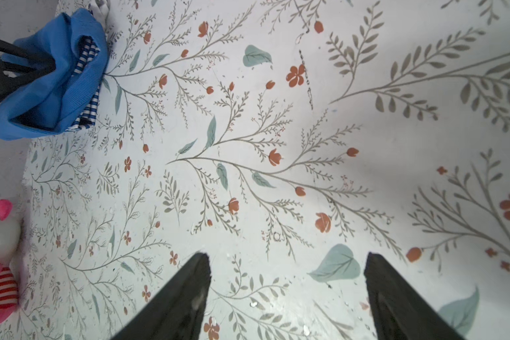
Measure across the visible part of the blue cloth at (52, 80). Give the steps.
Actual span ≈ 16.1 cm
Opposite edges: (35, 137), (72, 15)
Span in the image = √((72 - 35)² + (137 - 15)²) = 127 px
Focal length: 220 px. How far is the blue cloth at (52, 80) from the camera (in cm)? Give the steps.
Depth = focal length × actual span / span in the image = 220 × 16.1 / 127 = 27.9 cm
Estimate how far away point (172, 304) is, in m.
0.07
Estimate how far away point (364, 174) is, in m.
0.14
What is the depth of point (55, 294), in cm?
32.1
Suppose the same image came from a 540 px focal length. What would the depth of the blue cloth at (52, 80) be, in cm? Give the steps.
Depth = focal length × actual span / span in the image = 540 × 16.1 / 127 = 68.5 cm
